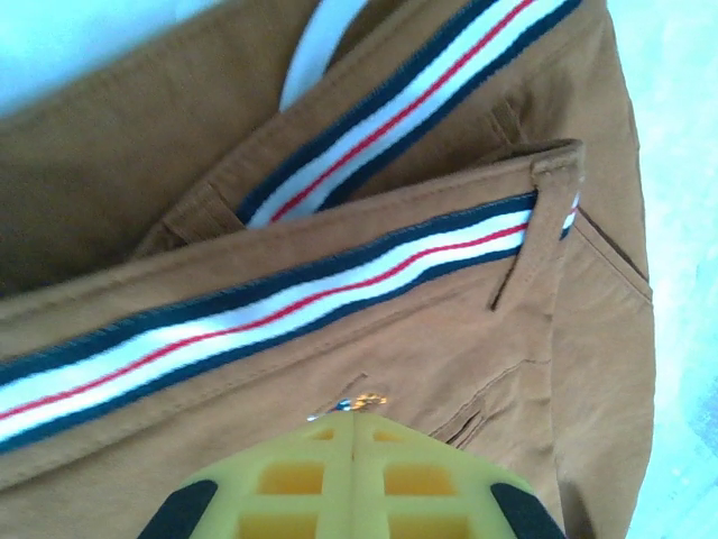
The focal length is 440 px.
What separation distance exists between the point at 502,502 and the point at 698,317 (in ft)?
1.03

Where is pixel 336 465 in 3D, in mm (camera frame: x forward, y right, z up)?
(70, -2, -30)

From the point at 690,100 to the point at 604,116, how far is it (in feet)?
0.19

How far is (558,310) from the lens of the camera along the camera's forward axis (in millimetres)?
205

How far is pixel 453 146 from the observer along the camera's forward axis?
0.13 meters

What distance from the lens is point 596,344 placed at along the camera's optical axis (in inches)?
9.38

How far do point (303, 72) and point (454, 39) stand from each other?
42 mm

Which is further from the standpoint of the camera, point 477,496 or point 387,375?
point 387,375

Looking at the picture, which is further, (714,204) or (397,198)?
(714,204)

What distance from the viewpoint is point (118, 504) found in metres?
0.13

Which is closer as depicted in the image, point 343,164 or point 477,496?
point 477,496

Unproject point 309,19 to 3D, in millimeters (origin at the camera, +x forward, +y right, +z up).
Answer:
(104, -10, 60)

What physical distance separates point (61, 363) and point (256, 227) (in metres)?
0.05

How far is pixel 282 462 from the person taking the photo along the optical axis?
0.236ft

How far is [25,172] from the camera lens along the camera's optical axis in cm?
9.2

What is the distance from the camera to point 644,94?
0.557ft

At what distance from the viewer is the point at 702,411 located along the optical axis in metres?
0.39
